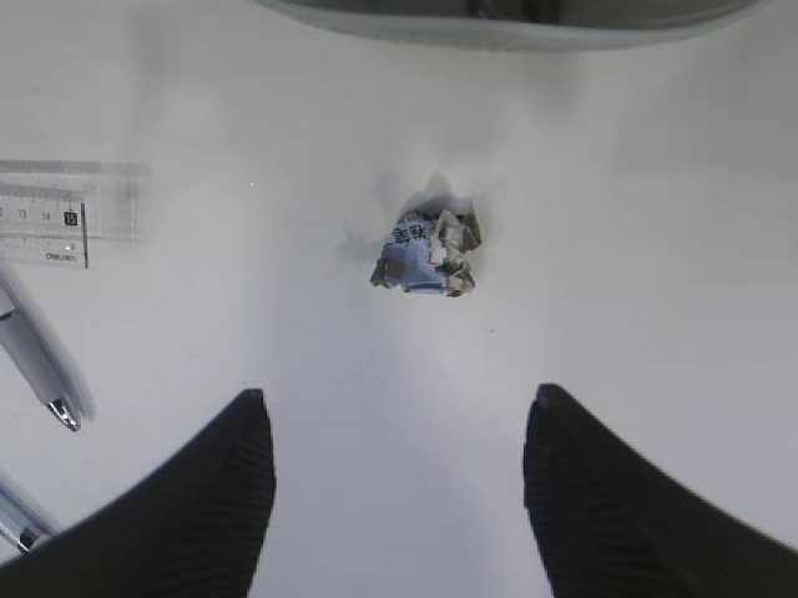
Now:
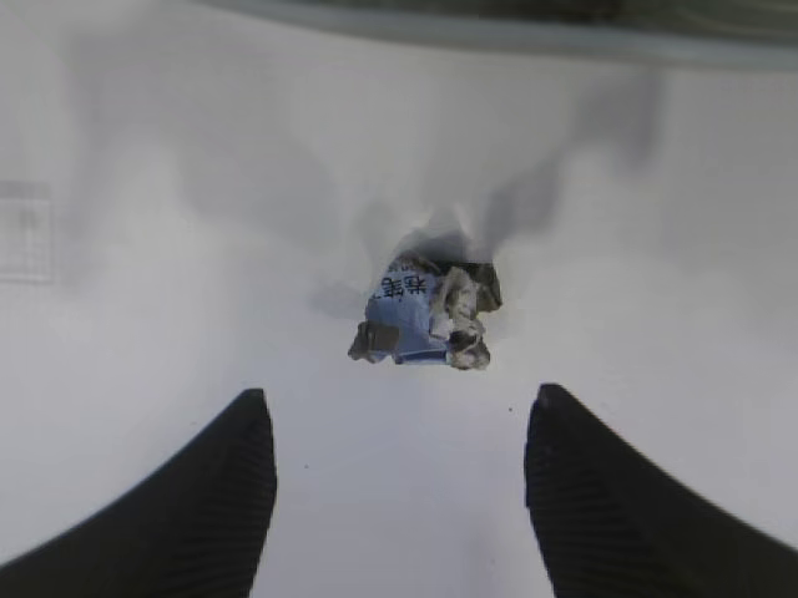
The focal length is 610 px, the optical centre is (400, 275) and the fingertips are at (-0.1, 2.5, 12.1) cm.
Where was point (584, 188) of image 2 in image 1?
[529, 141]
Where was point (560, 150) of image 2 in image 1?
[509, 112]
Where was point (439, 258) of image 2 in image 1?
[434, 213]
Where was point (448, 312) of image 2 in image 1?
[441, 242]
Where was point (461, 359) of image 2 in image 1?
[453, 282]
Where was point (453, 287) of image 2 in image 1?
[444, 224]
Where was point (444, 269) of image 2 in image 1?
[438, 214]
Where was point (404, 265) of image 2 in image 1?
[409, 217]
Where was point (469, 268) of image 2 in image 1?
[456, 215]
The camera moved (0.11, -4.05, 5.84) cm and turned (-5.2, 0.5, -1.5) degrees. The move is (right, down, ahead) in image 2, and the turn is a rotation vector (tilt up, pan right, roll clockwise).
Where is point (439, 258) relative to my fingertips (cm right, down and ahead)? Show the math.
Same point in image 1: (434, 213)
Lens distortion: small
Without the rotation = (434, 213) rotated by (5.2, -0.5, 1.5) degrees = (431, 157)
Parallax in y = 157 - 258 = -101 px
Pixels from centre = 157 - 275 = -118 px
Depth = (focal length * move down - pixels from centre * move ahead) / parallax = (610 * (-4.05) - (-118) * 5.84) / (-101) = (-2470.5 - (-689.12)) / (-101) = -1781.38 / (-101) = 17.6 cm
Right of the camera = (x - centre x) * depth / focal length = (439 - 400) * 17.6 / 610 = 1.1 cm
Down from the camera = (y - centre y) * depth / focal length = (258 - 275) * 17.6 / 610 = -0.5 cm
Offset = (right, down, depth) - fingertips = (1.1, -0.5, 17.6) - (-0.1, 2.5, 12.1) = (1.2, -3.0, 5.5) cm
Between the fingers? no
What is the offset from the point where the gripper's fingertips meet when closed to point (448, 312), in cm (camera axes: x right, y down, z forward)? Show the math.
Same point in image 1: (441, 242)
Lens distortion: small
Without the rotation = (441, 242) rotated by (5.2, -0.5, 1.5) degrees = (438, 187)
Parallax in y = 187 - 312 = -125 px
Pixels from centre = 187 - 275 = -88 px
Depth = (focal length * move down - pixels from centre * move ahead) / parallax = (610 * (-4.05) - (-88) * 5.84) / (-125) = (-2470.5 - (-513.92)) / (-125) = -1956.58 / (-125) = 15.7 cm
Right of the camera = (x - centre x) * depth / focal length = (448 - 400) * 15.7 / 610 = 1.2 cm
Down from the camera = (y - centre y) * depth / focal length = (312 - 275) * 15.7 / 610 = 1.0 cm
Offset = (right, down, depth) - fingertips = (1.2, 1.0, 15.7) - (-0.1, 2.5, 12.1) = (1.3, -1.5, 3.6) cm
Between the fingers? no
